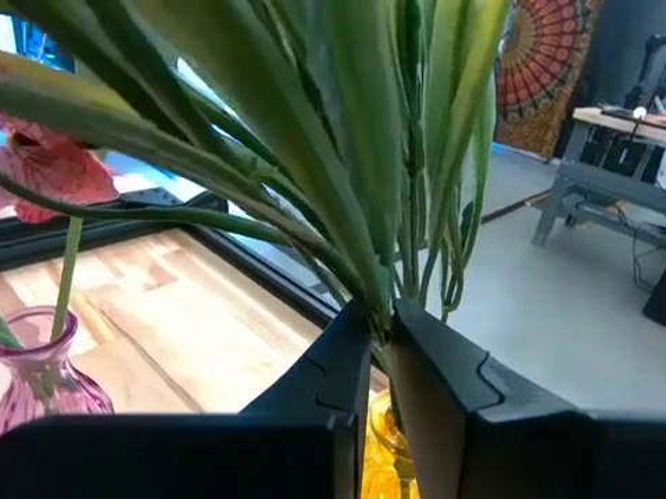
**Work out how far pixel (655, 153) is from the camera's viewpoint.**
about 101.2 in

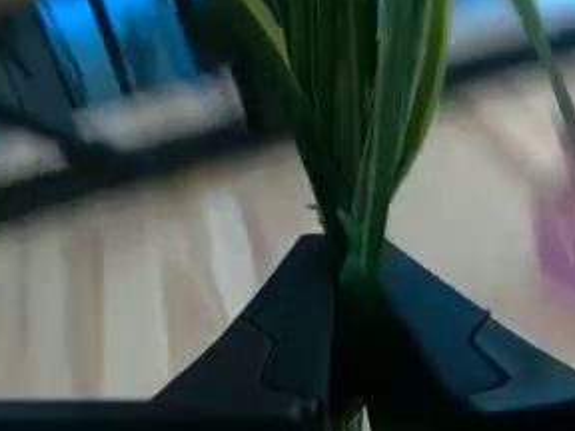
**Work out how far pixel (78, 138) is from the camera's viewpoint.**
about 23.6 in

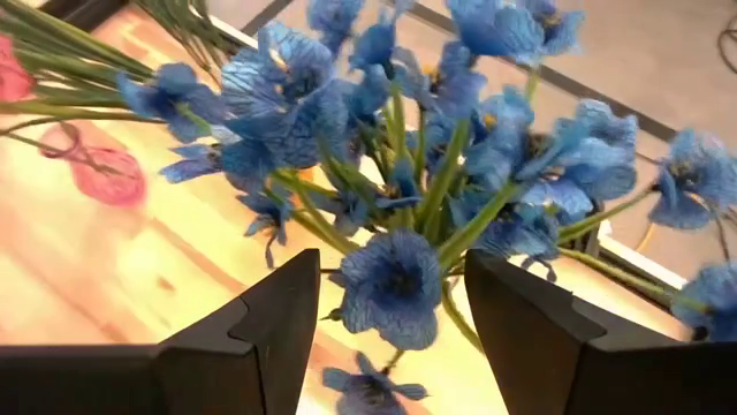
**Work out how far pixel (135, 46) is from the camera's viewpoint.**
about 21.1 in

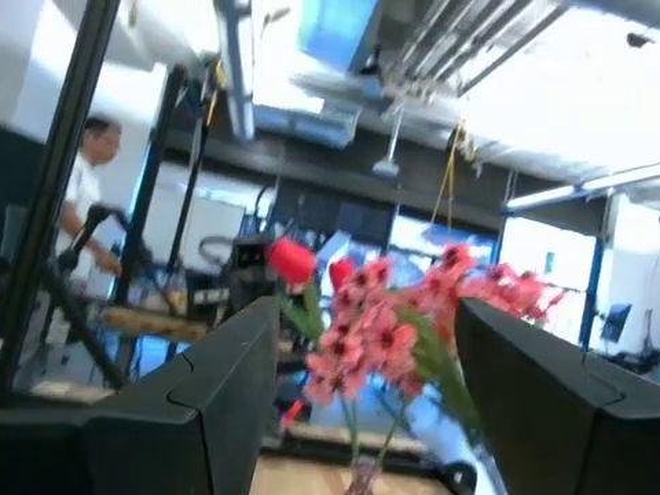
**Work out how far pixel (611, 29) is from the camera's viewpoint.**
about 116.0 in

